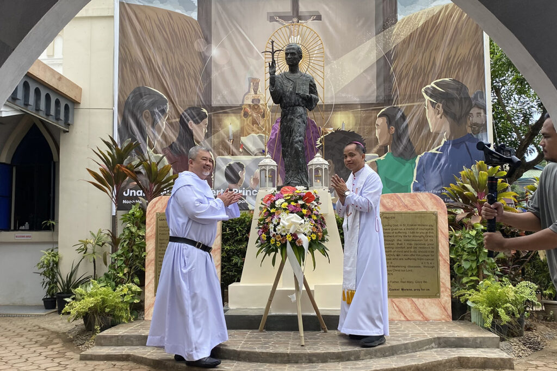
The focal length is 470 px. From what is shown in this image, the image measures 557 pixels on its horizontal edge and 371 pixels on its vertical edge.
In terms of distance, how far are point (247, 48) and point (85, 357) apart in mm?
6253

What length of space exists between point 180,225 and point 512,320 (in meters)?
3.88

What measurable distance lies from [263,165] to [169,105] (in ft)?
11.6

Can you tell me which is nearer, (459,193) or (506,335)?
(506,335)

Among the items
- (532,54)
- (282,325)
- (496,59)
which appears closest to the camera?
(532,54)

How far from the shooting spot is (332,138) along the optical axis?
29.3ft

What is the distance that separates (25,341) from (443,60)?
26.5 feet

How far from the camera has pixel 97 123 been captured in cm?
895

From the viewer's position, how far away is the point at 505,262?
6.36 m

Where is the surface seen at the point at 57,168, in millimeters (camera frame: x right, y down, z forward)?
(-4531, -346, 9562)

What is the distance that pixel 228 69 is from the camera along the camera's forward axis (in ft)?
29.6

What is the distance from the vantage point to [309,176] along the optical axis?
6414mm

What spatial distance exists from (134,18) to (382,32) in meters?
4.73

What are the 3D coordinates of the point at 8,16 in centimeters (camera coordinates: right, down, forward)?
(-126, -79, 218)

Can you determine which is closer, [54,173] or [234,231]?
[234,231]

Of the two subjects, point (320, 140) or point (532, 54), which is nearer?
point (532, 54)

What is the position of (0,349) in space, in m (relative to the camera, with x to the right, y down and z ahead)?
(-3.32, 1.95, 5.56)

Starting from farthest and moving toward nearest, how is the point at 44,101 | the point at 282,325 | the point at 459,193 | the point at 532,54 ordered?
the point at 44,101, the point at 459,193, the point at 282,325, the point at 532,54

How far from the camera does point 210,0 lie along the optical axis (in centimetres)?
908

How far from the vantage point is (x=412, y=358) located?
4.37 meters

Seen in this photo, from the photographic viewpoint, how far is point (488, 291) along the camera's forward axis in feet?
17.4

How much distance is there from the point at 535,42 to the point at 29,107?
7498 millimetres

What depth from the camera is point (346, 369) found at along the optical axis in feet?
13.2
